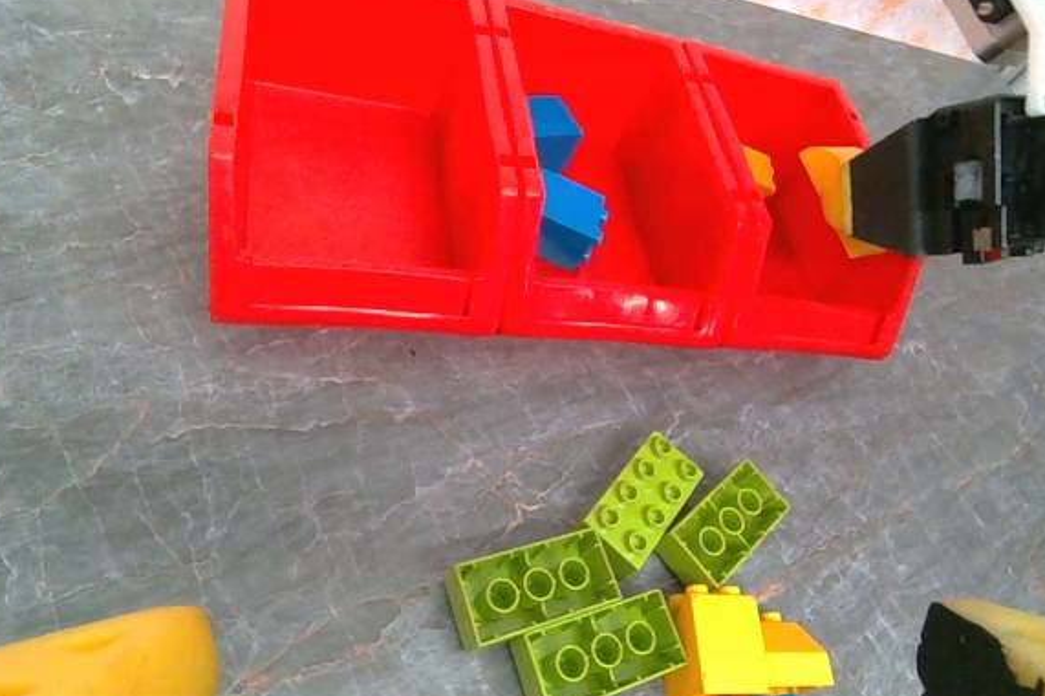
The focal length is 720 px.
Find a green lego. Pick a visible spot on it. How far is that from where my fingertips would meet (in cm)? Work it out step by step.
Where the fingertips would meet: pixel (561, 640), depth ≈ 9.4 cm
Green lego: pixel (588, 656), depth ≈ 27.8 cm
Ahead = object depth - fingertip depth = 27.8 - 9.4 = 18.4 cm
Right of the fingertips ≈ 1.3 cm
Down from the fingertips ≈ 7.5 cm
Straight-line distance = √(ahead² + right² + down²) = √(18.4² + 1.3² + 7.5²) = 19.9 cm
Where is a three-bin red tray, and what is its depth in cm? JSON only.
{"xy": [376, 174], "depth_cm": 38.3}
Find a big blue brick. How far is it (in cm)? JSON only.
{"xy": [575, 207], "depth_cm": 37.7}
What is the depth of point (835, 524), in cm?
38.1
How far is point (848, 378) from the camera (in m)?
0.443
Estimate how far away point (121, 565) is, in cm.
25.3
